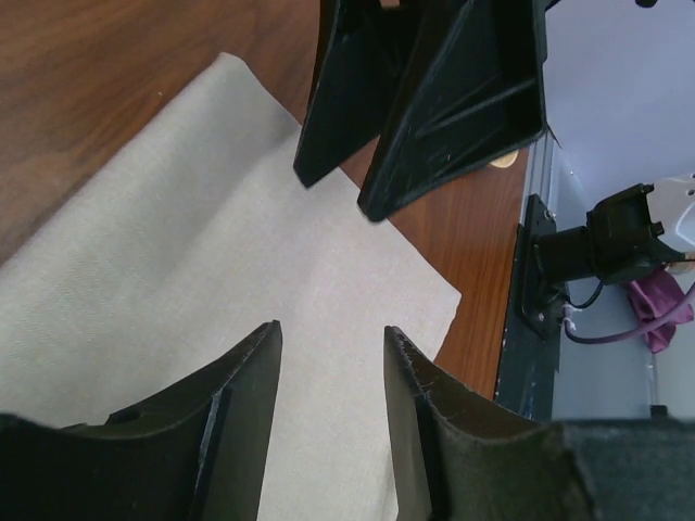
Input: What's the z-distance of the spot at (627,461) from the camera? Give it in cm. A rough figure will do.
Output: about 3 cm
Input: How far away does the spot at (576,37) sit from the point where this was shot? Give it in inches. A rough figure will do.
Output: about 23 in
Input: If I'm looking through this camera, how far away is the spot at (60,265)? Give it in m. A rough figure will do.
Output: about 0.18 m
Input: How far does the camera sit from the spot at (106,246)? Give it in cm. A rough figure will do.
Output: about 19 cm
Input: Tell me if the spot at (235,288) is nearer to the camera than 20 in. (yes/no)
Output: yes
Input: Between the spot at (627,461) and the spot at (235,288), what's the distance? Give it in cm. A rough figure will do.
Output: about 22 cm
